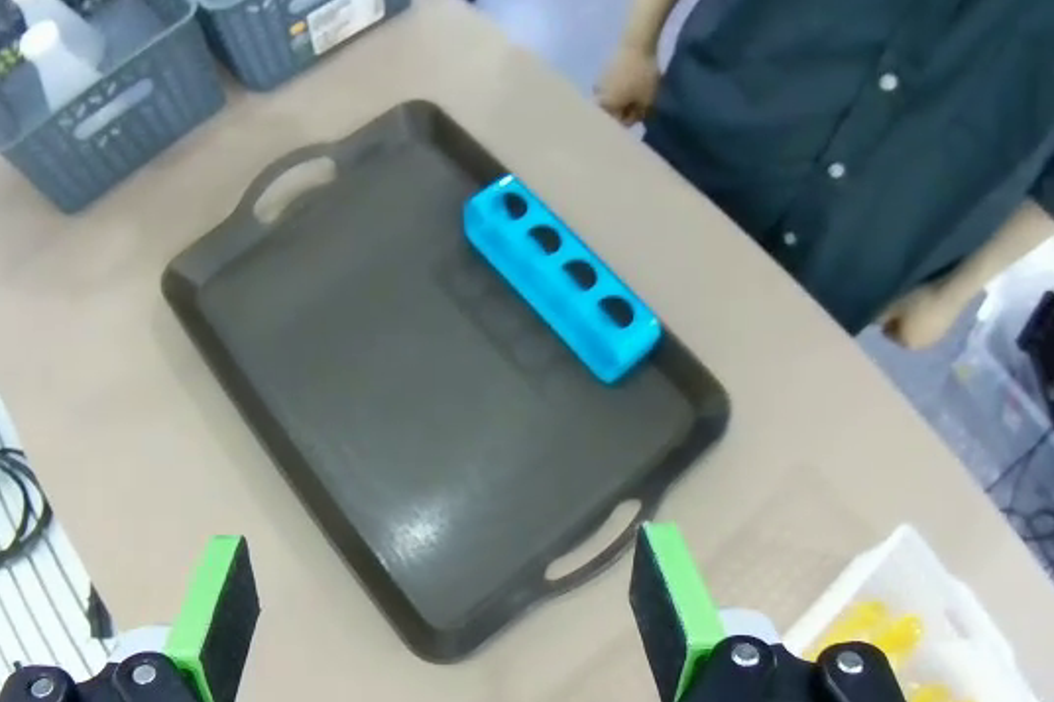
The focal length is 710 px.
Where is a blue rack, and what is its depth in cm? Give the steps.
Pixel: (586, 305)
Opposite edges: (475, 195), (640, 360)
Apparent size = √((640 − 475)² + (360 − 195)²) = 233 px
Physical size ≈ 17.3 cm
Distance = focal length × physical size / apparent size = 710 × 17.3 / 233 = 52.7 cm
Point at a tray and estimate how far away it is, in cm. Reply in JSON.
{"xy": [443, 437], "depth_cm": 51.9}
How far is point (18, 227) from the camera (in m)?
0.640
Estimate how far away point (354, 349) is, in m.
0.553
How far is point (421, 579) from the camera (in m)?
0.483
